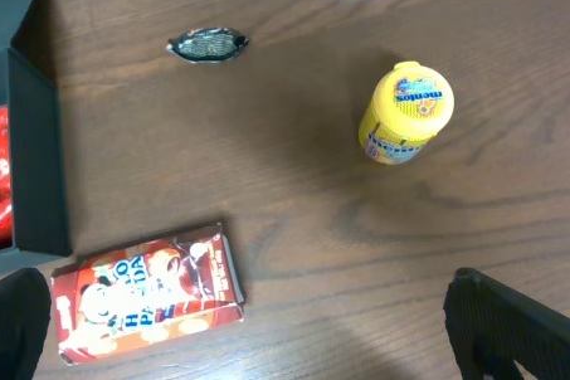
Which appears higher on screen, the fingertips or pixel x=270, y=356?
the fingertips

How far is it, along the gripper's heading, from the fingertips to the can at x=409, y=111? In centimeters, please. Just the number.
20.7

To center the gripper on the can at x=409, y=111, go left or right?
right

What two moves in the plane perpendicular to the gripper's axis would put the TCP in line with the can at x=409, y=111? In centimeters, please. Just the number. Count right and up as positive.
11.6, -2.4

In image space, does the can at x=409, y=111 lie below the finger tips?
no

